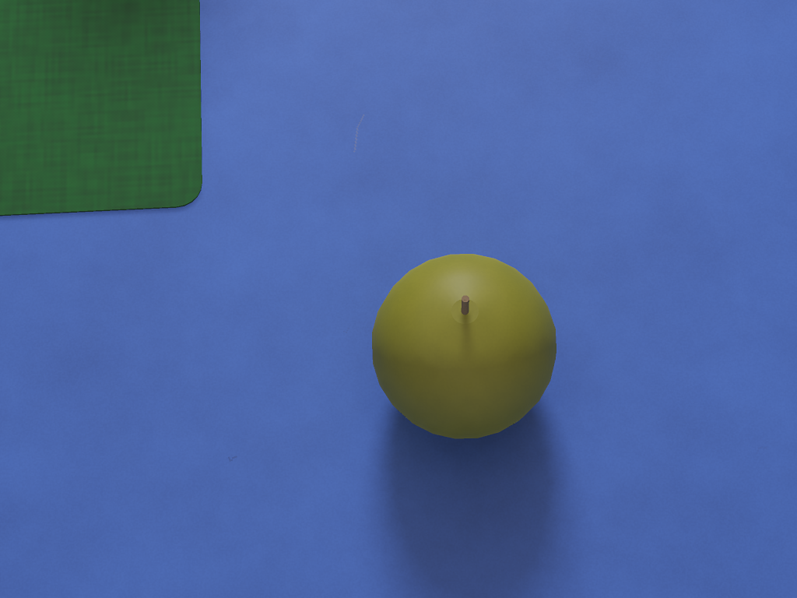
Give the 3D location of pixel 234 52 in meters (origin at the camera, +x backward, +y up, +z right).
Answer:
(-0.893, 0.093, -0.062)

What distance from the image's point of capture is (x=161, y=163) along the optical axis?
873 mm

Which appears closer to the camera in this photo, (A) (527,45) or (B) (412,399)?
(B) (412,399)

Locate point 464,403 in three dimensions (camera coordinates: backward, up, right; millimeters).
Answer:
(-785, -35, 22)

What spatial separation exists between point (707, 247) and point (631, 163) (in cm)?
4.3

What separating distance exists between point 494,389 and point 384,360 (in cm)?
3.9

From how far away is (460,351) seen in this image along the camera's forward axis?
2.559 ft

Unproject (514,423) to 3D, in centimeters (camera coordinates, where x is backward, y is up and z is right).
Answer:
(-81.0, -4.2, 4.0)

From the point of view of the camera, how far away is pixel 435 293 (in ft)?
2.586

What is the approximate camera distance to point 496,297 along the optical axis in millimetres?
788

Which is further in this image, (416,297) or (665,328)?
(665,328)

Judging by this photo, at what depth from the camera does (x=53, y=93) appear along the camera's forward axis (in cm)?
88.6

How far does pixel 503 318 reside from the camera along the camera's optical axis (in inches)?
30.88

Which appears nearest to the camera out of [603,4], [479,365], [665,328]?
[479,365]

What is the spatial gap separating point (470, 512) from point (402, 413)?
0.144ft

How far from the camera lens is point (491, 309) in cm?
78.5

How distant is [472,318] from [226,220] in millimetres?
124

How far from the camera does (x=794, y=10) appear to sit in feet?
2.943

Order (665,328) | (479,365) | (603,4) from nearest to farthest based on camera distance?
(479,365) < (665,328) < (603,4)

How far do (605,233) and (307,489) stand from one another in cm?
14.5

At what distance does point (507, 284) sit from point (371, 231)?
85 mm

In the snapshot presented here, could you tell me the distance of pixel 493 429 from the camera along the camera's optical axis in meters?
0.800
